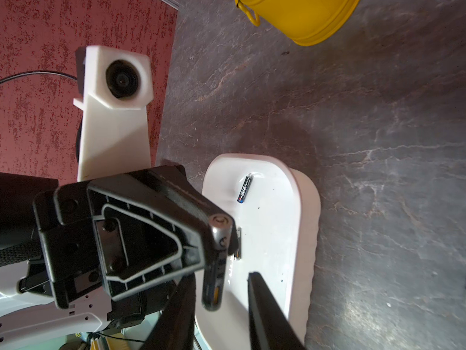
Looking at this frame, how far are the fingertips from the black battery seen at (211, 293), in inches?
The fingertips are 0.4 in from the black battery seen at (211, 293).

